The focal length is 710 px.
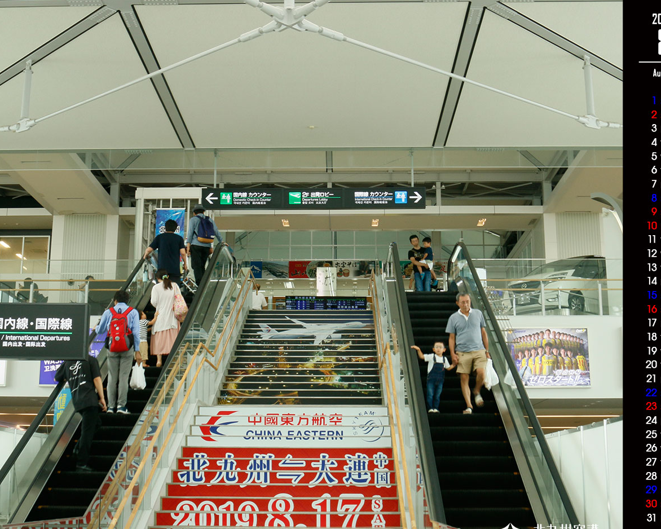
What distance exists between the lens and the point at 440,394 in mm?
8590

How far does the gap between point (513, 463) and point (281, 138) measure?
4841 mm

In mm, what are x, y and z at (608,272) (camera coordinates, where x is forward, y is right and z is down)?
(13750, 5363, 158)

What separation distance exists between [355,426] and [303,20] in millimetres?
5355

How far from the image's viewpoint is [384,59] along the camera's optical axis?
7187 mm

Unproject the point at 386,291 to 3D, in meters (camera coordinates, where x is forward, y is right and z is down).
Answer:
(11.26, 0.88, 0.42)

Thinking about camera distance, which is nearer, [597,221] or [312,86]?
[312,86]

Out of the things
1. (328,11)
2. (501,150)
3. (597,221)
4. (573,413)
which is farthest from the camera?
(597,221)

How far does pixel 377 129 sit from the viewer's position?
8.86m

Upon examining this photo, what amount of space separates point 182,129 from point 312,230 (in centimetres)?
1695

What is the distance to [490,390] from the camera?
9.02m

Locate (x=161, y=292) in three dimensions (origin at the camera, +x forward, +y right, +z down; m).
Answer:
(10.18, -2.41, 0.40)

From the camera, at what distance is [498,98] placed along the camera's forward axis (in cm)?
795

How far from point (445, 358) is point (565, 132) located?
10.7ft

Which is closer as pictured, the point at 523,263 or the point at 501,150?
the point at 501,150

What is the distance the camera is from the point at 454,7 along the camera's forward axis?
21.0 feet

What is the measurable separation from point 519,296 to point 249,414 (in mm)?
6560

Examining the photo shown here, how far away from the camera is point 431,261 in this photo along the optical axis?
14.6m

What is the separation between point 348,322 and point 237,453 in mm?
5787

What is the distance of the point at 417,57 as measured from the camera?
7.26m

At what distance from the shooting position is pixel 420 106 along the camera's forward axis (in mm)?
8205

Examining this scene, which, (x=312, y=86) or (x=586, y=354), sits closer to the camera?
(x=312, y=86)

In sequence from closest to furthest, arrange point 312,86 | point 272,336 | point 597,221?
point 312,86, point 272,336, point 597,221
